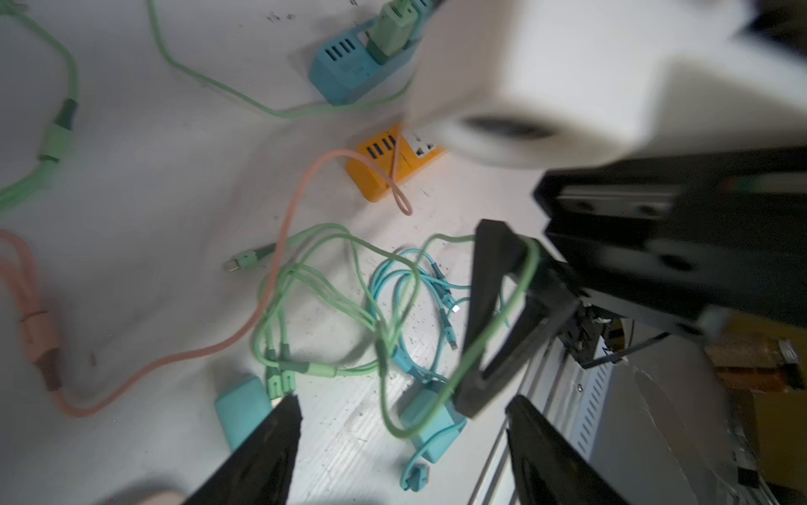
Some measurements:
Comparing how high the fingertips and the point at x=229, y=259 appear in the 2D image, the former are lower.
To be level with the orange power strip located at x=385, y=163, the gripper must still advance 218mm.
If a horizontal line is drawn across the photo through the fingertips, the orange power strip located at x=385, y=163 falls above it.
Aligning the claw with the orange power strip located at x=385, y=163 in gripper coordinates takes 16mm left and 31mm up.
